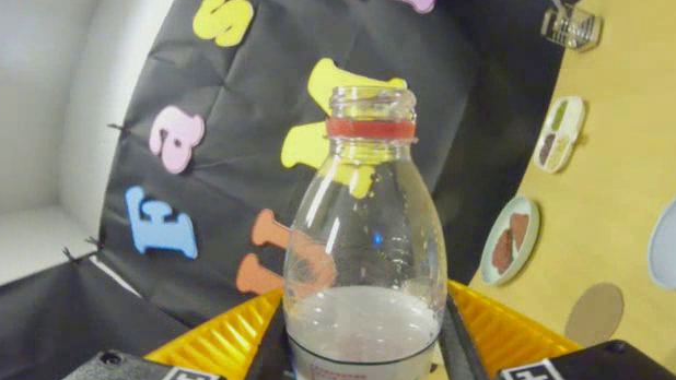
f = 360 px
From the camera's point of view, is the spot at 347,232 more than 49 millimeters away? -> yes
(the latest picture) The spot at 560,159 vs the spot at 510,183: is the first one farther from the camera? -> no
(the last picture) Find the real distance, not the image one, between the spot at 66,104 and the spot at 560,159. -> 1871 millimeters
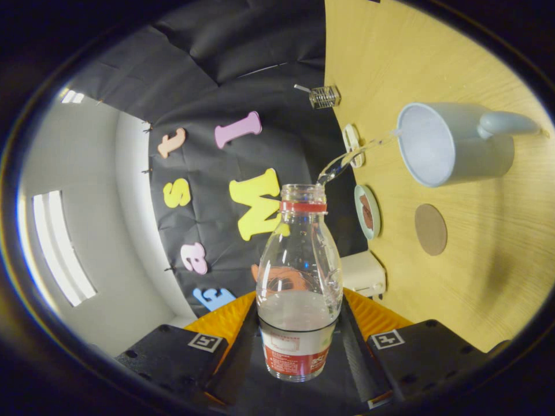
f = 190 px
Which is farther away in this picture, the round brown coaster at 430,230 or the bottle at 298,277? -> the round brown coaster
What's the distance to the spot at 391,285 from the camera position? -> 476 millimeters
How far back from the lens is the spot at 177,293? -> 1326 millimeters
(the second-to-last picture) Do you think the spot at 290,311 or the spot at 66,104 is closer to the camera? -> the spot at 290,311
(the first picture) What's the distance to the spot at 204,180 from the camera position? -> 1096 millimeters
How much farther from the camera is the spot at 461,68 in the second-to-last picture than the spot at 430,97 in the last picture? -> 680 millimeters
